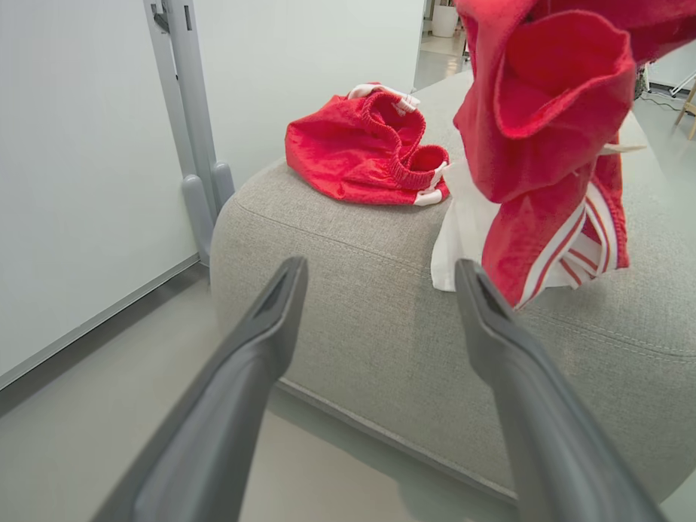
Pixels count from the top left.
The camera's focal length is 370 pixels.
Am I right that the spot at 480,288 is closer to the camera than the spot at 412,111, or not? Answer: Yep.
I'd like the distance from the camera to the spot at 347,193. Answer: 382 millimeters, roughly.
Of the two, the spot at 250,361 and the spot at 370,283, which is closest to the camera? Answer: The spot at 250,361.
What's the depth to the spot at 383,254? Answer: It's roughly 349 millimeters from the lens.
I need to know: is the spot at 328,170 over 200 millimeters from the camera? Answer: Yep.
Kindly provide the distance between the spot at 383,254 and the spot at 250,361. Answer: Around 280 millimeters.
